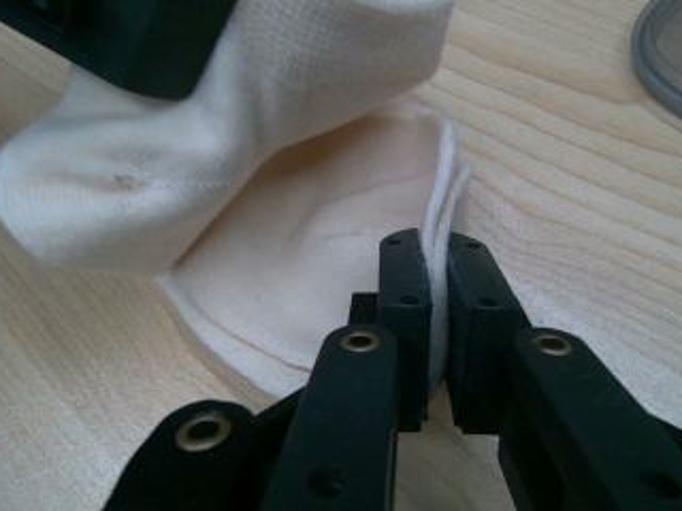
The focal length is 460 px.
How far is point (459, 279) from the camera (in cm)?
8.4
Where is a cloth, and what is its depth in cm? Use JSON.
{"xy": [126, 194], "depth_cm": 8.6}
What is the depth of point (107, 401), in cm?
10.8
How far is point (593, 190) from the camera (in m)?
0.129
